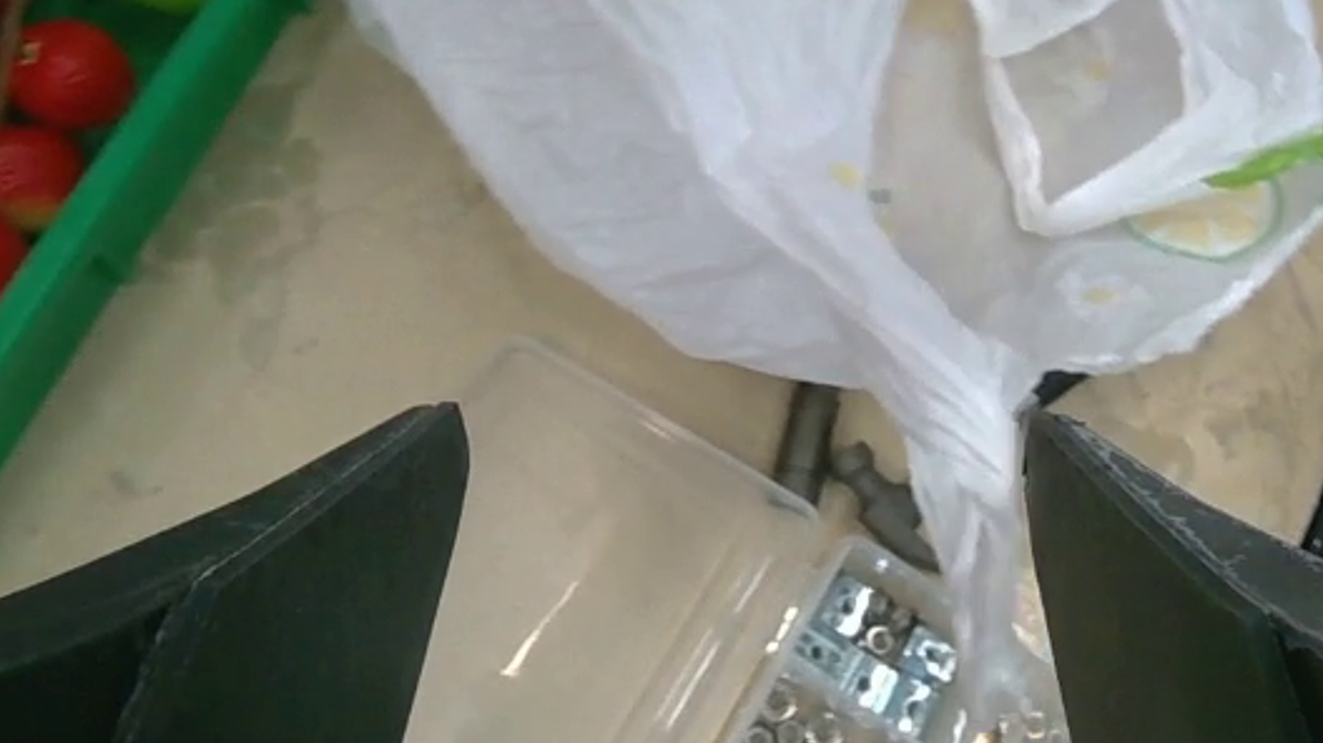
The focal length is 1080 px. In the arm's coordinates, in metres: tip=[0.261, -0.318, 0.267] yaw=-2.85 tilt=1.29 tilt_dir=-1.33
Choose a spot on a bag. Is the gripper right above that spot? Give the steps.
Bag: at (932, 187)
Spot straight below the gripper: (637, 636)
Error right in the image ≈ 0.112 m
Error up in the image ≈ 0.182 m
Image right, in the arm's axes = (cos(yaw), sin(yaw)) = (cos(-2.85), sin(-2.85)) = (-0.958, -0.287)
Image up, in the arm's axes = (-sin(yaw), cos(yaw)) = (0.287, -0.958)
Move = error right × image right + error up × image up = 0.112 × (-0.958, -0.287) + 0.182 × (0.287, -0.958) = (-0.055, -0.206) m
Target = tip + move = (0.261, -0.318) + (-0.055, -0.206) = (0.206, -0.524) m
Length of the move = √((-0.055)² + (-0.206)²) = 0.213 m
Lined up (within 0.02 m)? 0.213 ≥ 0.02, so no
